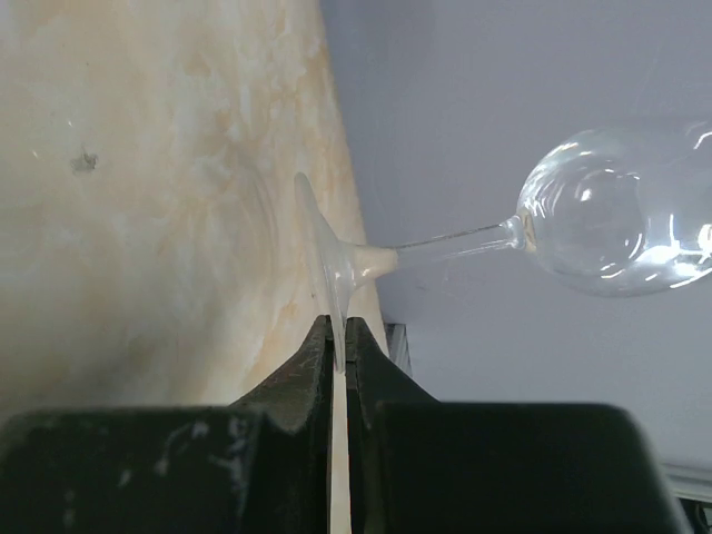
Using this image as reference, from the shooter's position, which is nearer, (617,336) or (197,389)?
(197,389)

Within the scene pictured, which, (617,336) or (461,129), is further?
(617,336)

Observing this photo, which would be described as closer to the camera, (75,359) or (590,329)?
(75,359)

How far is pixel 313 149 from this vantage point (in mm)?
220

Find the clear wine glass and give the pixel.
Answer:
(606, 217)

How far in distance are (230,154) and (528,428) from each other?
137 mm

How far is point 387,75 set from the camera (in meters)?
0.297

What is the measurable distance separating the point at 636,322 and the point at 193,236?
0.435 metres

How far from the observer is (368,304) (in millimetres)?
348

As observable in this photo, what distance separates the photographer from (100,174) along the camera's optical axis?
0.315 feet

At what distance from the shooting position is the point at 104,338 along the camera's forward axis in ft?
0.325

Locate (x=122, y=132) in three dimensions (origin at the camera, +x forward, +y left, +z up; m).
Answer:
(0.102, 0.055, 0.032)

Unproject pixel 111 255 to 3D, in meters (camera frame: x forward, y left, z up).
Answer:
(0.100, 0.056, 0.004)

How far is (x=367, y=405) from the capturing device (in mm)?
79

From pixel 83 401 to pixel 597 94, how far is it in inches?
12.46

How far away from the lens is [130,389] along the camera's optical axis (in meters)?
0.108

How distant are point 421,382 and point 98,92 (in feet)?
1.784

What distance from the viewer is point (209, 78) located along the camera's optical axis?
0.438 feet
